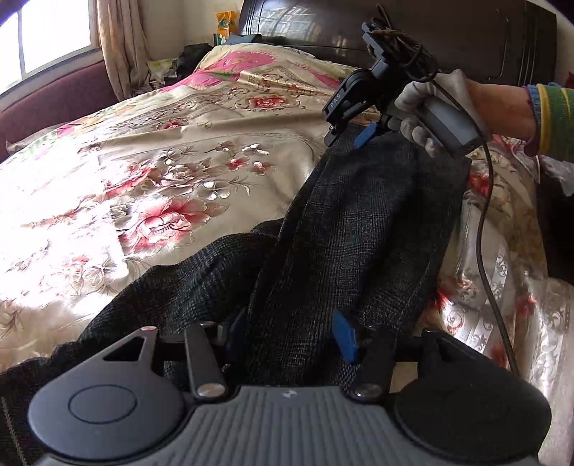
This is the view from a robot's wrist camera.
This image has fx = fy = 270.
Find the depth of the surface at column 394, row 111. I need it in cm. Somewhere near 25.8cm.
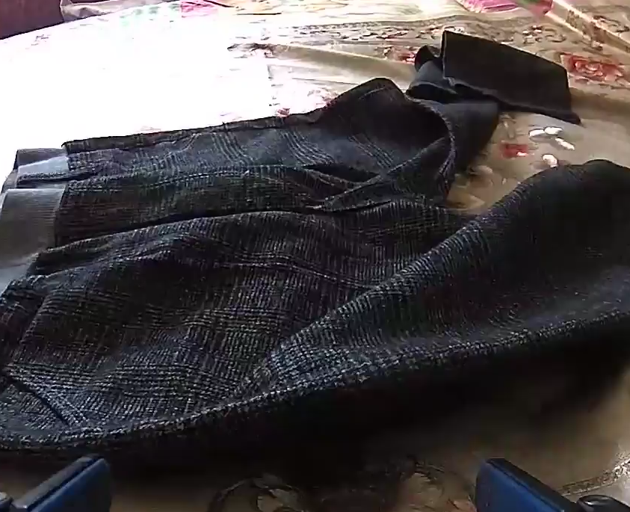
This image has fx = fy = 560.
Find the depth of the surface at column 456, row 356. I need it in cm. Somewhere near 18.3cm.
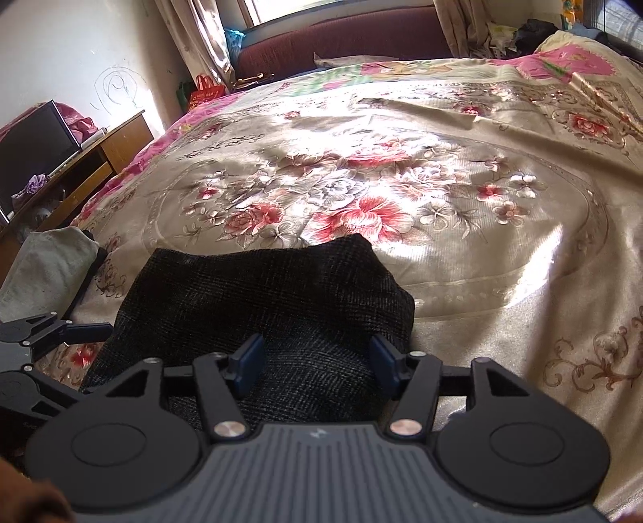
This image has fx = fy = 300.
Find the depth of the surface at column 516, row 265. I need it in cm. Somewhere near 21.6cm.
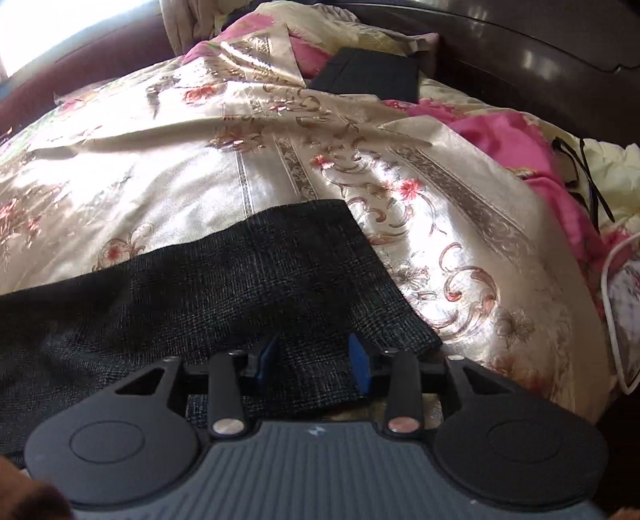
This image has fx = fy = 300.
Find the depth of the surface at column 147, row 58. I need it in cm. Somewhere near 136.4cm.
